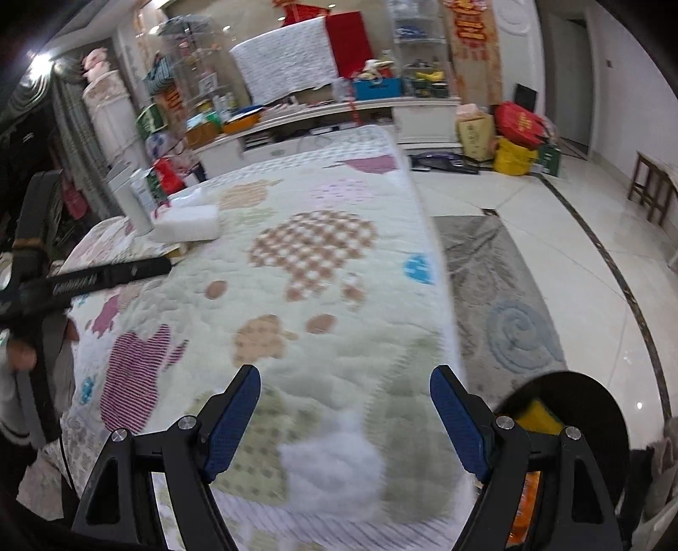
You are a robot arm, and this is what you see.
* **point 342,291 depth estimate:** 0.201 metres
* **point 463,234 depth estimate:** 0.974 metres
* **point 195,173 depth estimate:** 1.723 metres
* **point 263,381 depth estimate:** 0.161 metres
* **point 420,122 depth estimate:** 1.296 metres
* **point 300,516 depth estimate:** 0.101 metres
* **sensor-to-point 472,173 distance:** 1.347 metres
